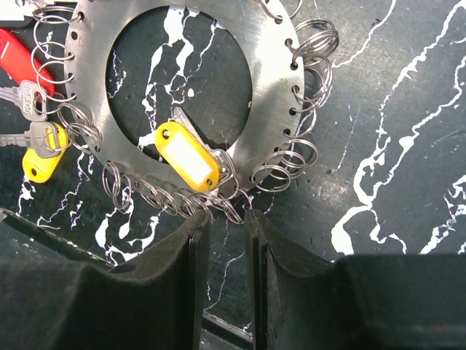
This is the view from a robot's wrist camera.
> Putting the orange-yellow key seen at column 188, row 157 and the red key seen at column 15, row 56 in a lunchbox without changing their sideways order in the image, on which side does the orange-yellow key seen at column 188, row 157 end up: left or right?
right
> Which way, right or left, should the view swing so the shot moves off the red key seen at column 15, row 56 and onto the orange-yellow key seen at column 188, row 157?
right
